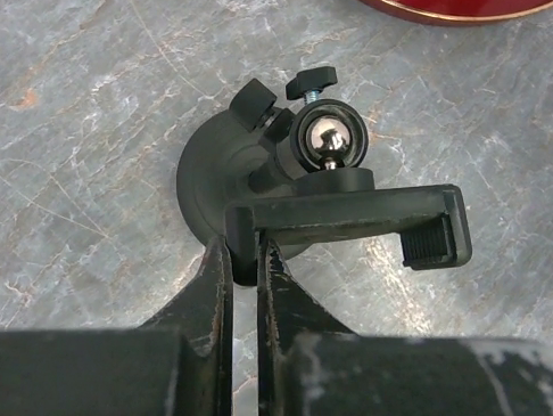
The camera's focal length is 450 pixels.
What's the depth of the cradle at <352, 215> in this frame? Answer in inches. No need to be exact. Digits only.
5
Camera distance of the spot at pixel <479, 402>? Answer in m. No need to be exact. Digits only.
0.03
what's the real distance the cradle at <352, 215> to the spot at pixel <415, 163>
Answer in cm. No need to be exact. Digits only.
22
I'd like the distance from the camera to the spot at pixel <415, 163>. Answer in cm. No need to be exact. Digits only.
33
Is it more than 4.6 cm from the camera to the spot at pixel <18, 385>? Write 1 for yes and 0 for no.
0
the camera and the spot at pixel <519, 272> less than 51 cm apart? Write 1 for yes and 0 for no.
1
